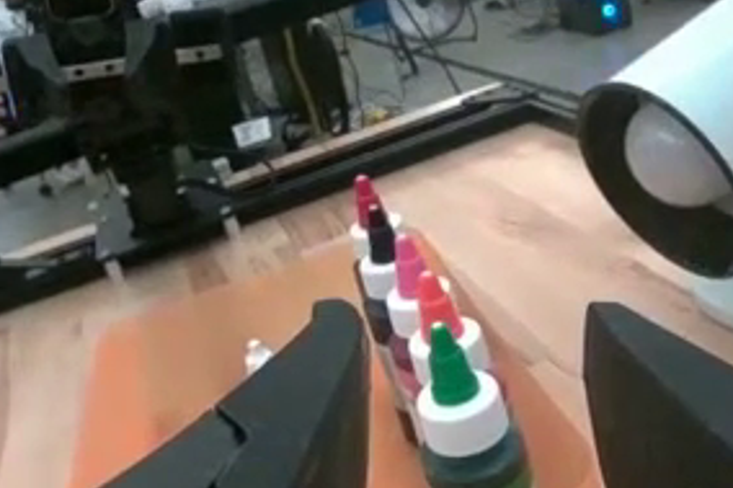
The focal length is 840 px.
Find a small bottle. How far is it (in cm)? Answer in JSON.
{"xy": [478, 468], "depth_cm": 25.8}
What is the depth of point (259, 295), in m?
0.47
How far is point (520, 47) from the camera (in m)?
4.58
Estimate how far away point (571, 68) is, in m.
3.89
